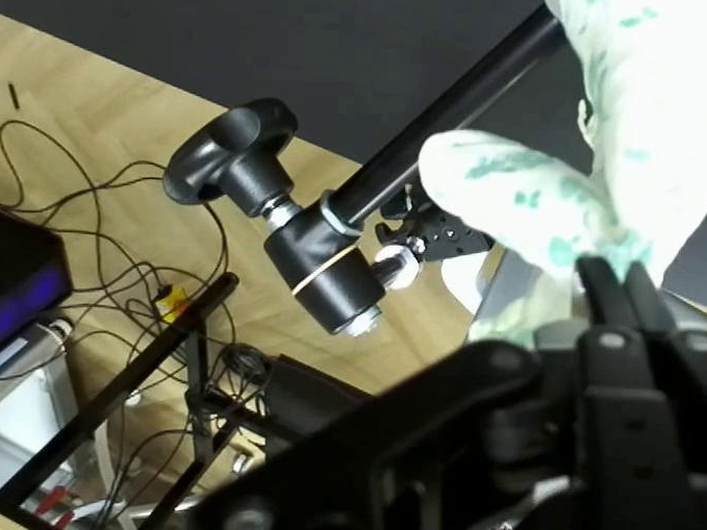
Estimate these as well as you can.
Q1. Which is nearer to the camera, would you say: pixel <230, 369> or pixel <370, 273>?
A1. Pixel <370, 273>

Q2. How far from the camera would you say pixel <32, 516> is?
A2. 165 cm

Q3. Pixel <370, 273> and pixel <32, 516>: distance?
A3. 149 cm

Q4. What's the camera depth reading for pixel <155, 327>?
A4. 251 cm

